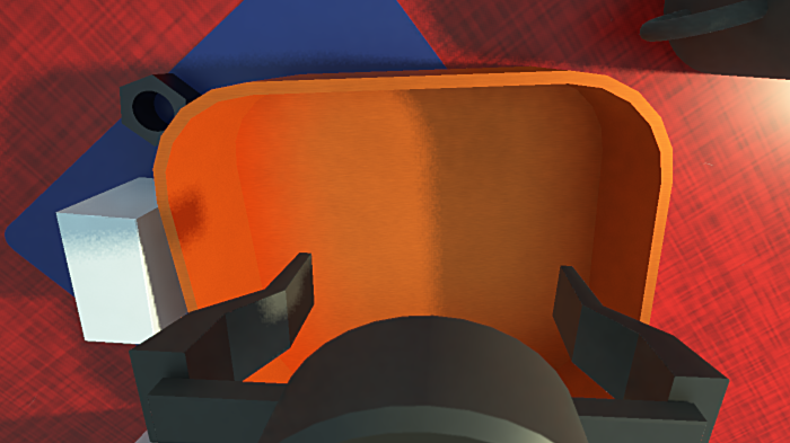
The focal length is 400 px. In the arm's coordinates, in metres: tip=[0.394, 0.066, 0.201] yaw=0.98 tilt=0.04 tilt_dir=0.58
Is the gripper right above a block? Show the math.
Block: pixel (121, 264)
Spot straight below the gripper: (433, 174)
Offset right in the image ≈ -0.175 m
Offset up in the image ≈ -0.042 m
Image right, in the arm's axes = (cos(yaw), sin(yaw)) = (cos(0.98), sin(0.98)) = (0.557, 0.830)
Image up, in the arm's axes = (-sin(yaw), cos(yaw)) = (-0.830, 0.557)
Move = offset right * image right + offset up * image up = -0.175 * (0.557, 0.830) + (-0.042) * (-0.830, 0.557) = (-0.063, -0.169) m
Target = tip + move = (0.394, 0.066) + (-0.063, -0.169) = (0.331, -0.103) m
Distance to move = sqrt((-0.063)^2 + (-0.169)^2) = 0.180 m
Lined up (within 0.02 m)? 0.180 >= 0.02, so no
